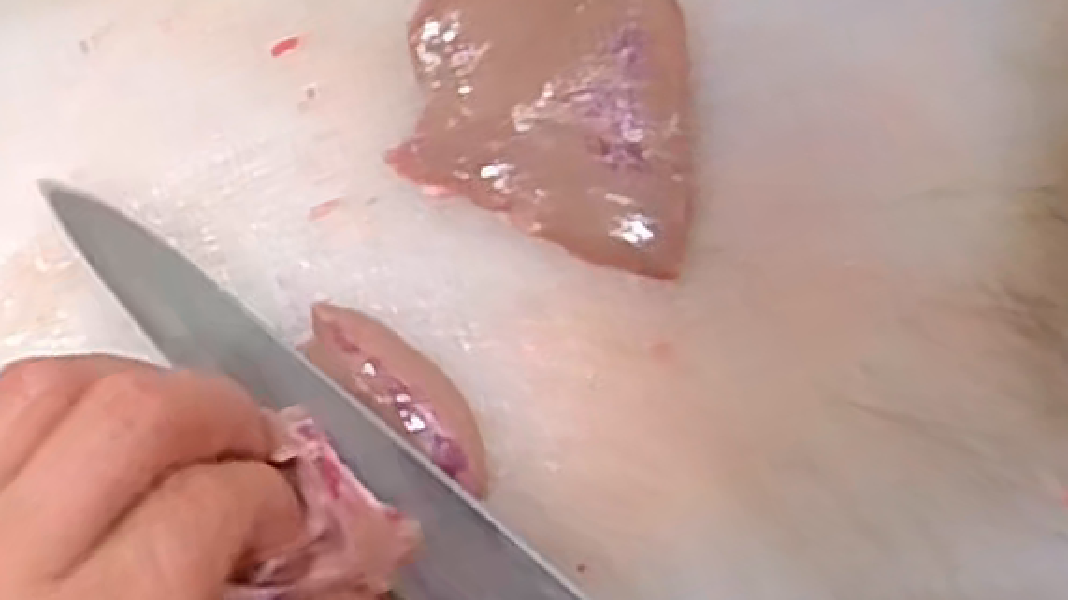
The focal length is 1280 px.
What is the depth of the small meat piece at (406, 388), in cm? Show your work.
Opposite edges: (311, 312), (488, 459)
True span ≈ 5.2 cm
Span in the image = √((488 - 311)² + (459 - 312)²) = 230 px
Depth = focal length · true span / span in the image = 1280 · 5.2 / 230 = 28.9 cm
